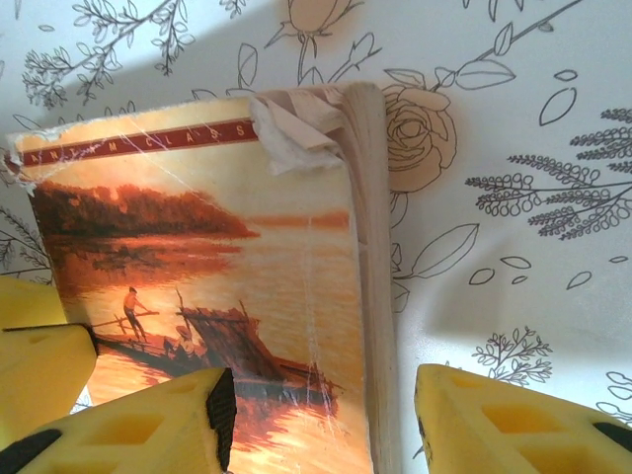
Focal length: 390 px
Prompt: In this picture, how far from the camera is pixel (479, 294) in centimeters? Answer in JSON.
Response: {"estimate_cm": 10}

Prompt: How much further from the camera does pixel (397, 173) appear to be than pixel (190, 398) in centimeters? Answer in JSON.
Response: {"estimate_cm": 2}

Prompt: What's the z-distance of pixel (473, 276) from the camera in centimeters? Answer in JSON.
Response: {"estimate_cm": 10}

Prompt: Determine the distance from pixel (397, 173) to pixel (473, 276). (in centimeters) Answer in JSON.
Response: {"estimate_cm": 3}

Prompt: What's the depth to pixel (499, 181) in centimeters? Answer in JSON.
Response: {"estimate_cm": 9}

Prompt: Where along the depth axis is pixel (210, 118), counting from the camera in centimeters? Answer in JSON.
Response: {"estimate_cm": 8}

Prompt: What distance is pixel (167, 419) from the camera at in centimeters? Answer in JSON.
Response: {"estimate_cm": 7}

